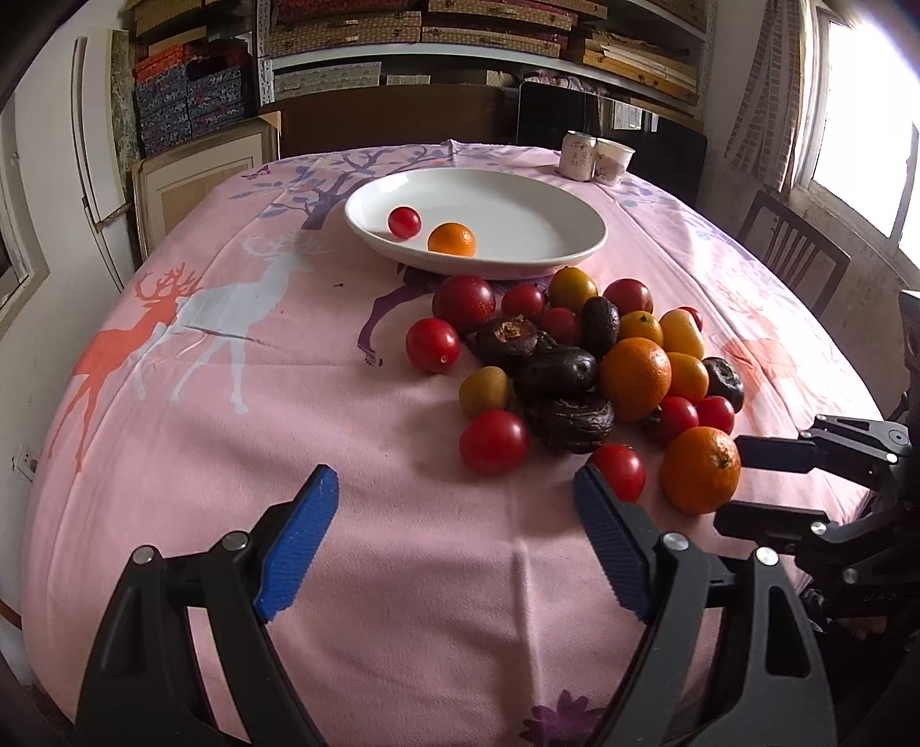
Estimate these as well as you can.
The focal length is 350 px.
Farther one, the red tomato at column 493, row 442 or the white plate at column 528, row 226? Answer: The white plate.
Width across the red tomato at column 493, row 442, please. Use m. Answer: 0.031 m.
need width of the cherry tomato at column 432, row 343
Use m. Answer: 0.030 m.
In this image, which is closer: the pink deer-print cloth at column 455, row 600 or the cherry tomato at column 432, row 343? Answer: The pink deer-print cloth.
